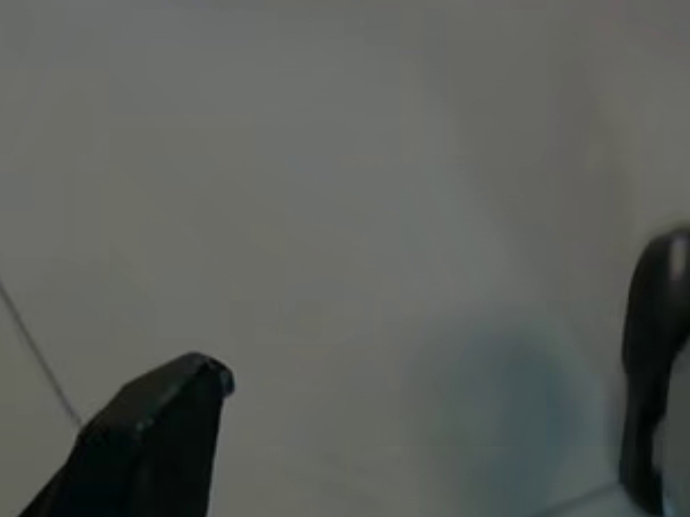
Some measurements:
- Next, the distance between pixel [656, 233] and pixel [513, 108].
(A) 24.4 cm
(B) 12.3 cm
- (B)
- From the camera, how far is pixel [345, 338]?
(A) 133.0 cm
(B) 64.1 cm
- (B)
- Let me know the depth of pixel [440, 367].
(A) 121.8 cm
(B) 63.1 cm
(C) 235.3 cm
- (B)
